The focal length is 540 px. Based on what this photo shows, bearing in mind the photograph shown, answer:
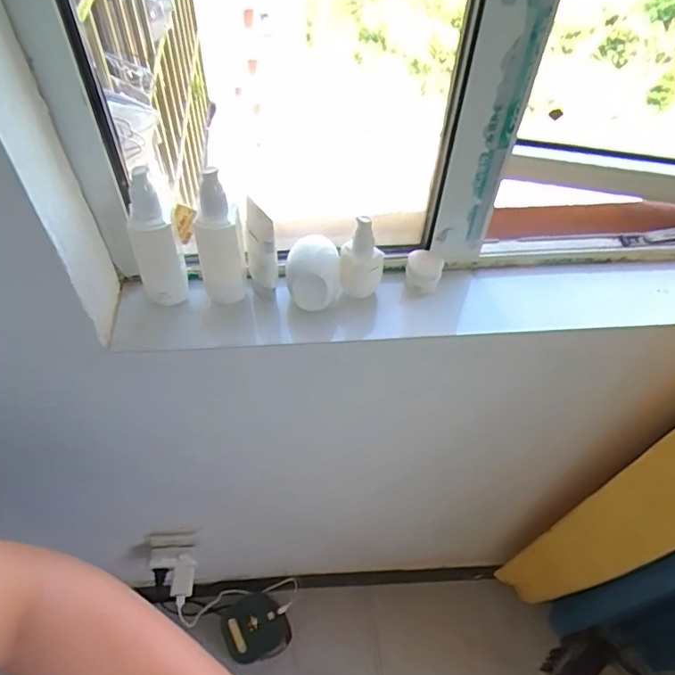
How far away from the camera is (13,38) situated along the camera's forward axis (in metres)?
0.370

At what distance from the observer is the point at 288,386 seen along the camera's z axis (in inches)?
25.94

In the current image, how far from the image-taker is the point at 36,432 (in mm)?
760

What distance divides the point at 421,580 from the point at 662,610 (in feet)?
1.697

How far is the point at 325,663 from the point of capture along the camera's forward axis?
1265mm

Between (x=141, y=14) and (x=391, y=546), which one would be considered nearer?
(x=391, y=546)

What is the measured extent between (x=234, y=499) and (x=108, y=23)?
2.921ft

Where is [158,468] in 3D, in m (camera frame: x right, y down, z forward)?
(-0.281, 0.205, 0.844)

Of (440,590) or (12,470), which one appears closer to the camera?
(12,470)

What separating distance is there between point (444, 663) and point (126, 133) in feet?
4.340

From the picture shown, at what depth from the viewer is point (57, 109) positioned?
0.470 m

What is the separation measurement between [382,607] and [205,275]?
1042 mm

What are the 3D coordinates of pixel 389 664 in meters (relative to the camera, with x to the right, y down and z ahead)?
(0.121, 0.766, 1.271)

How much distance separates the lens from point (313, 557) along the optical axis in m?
1.152

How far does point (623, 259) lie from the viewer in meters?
0.661

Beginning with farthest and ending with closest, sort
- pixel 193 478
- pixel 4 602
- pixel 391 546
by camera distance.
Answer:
pixel 391 546
pixel 193 478
pixel 4 602

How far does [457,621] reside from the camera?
50.74 inches

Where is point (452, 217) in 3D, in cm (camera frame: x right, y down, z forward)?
(12.4, -13.0, 57.9)

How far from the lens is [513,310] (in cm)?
70.5

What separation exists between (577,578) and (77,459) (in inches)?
34.28

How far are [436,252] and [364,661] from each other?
42.59 inches

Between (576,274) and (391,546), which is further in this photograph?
(391,546)

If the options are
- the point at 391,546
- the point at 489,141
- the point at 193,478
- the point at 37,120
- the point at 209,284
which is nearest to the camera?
the point at 37,120
